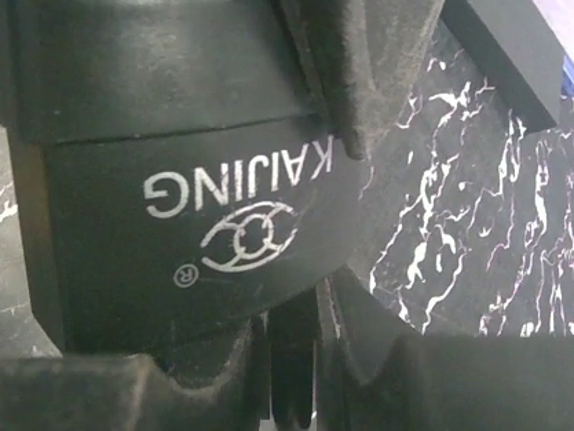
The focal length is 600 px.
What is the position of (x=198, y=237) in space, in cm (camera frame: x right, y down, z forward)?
(-1.2, 0.3, 8.1)

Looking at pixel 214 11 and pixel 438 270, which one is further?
pixel 438 270

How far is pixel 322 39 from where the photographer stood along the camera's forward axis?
0.222 ft

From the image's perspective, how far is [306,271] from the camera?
98mm

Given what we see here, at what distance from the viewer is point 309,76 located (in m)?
0.07

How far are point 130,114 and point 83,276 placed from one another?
0.02 m

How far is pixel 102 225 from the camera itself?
73 mm

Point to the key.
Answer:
(291,383)

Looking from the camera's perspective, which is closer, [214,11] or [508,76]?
[214,11]

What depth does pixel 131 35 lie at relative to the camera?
0.06 m

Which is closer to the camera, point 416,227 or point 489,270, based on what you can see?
point 416,227

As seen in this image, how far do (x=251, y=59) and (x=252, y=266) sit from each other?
0.103 ft

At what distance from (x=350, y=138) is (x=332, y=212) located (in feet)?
0.06

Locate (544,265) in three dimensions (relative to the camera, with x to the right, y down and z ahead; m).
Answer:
(0.208, 0.040, 0.479)

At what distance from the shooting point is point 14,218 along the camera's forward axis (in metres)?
0.21

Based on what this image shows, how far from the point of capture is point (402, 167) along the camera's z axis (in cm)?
37.0

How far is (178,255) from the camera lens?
0.08m

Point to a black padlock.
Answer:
(175, 200)

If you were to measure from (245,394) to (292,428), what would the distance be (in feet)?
0.14
